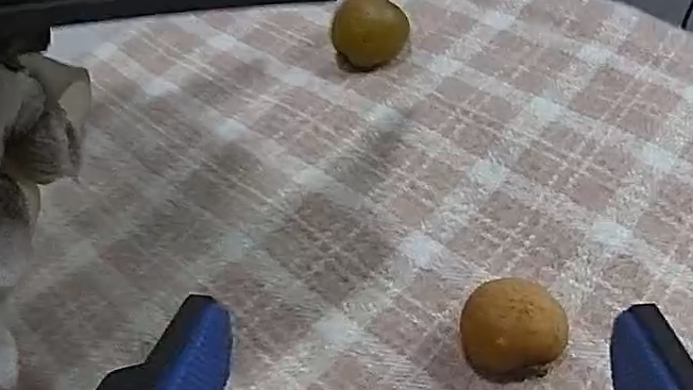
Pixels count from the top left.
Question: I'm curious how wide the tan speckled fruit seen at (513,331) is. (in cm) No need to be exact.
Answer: about 3 centimetres

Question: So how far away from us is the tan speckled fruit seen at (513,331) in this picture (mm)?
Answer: about 170 millimetres

